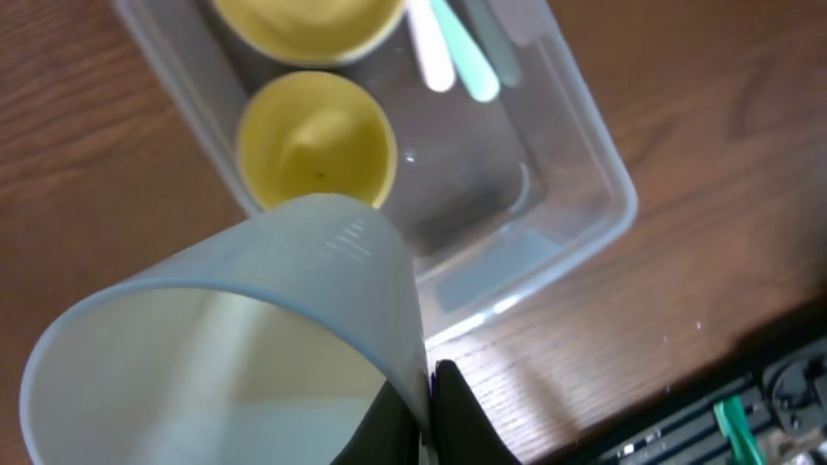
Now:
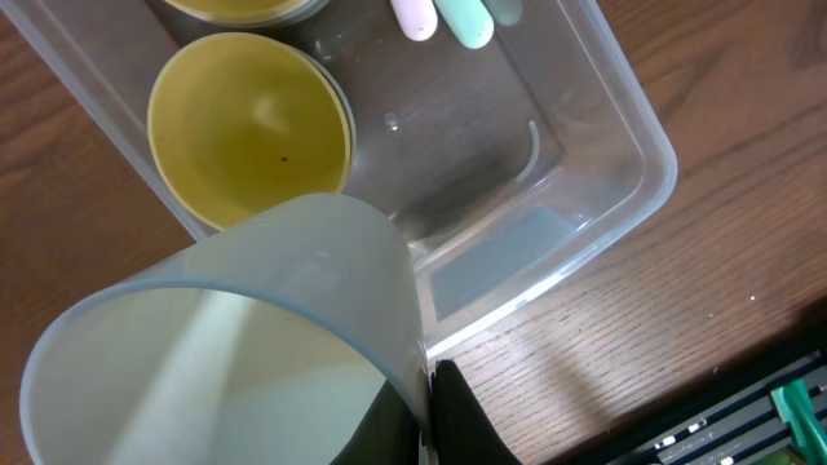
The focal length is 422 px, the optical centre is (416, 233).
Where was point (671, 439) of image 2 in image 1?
[630, 448]
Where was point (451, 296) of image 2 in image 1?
[450, 298]
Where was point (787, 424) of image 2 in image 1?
[727, 438]
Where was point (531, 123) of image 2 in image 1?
[523, 165]
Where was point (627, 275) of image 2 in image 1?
[596, 299]
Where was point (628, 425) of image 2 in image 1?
[594, 436]
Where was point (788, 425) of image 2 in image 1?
[728, 439]
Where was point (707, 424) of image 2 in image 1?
[661, 435]
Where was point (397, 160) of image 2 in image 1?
[410, 186]
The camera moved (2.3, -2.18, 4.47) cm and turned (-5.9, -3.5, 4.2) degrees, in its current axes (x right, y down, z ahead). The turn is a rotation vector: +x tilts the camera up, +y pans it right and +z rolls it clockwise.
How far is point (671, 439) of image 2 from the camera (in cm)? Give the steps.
In image 1: (630, 448)
Lens distortion: small
Corrected for the turn = (630, 448) rotated by (5.9, 3.5, -4.2) degrees = (667, 385)
Parallax in y = 385 − 439 = -54 px
Pixels from centre = 385 − 233 = 152 px
Depth = (focal length × move down − pixels from centre × move ahead) ÷ parallax = (422 × (-2.18) − 152 × 4.47) ÷ (-54) = (-919.96 − 679.44) ÷ (-54) = -1599.4 ÷ (-54) = 29.6 cm
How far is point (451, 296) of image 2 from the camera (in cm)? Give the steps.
In image 1: (450, 298)
Lens distortion: small
Corrected for the turn = (450, 298) rotated by (5.9, 3.5, -4.2) degrees = (479, 251)
Parallax in y = 251 − 296 = -45 px
Pixels from centre = 251 − 233 = 18 px
Depth = (focal length × move down − pixels from centre × move ahead) ÷ parallax = (422 × (-2.18) − 18 × 4.47) ÷ (-45) = (-919.96 − 80.46) ÷ (-45) = -1000.42 ÷ (-45) = 22.2 cm
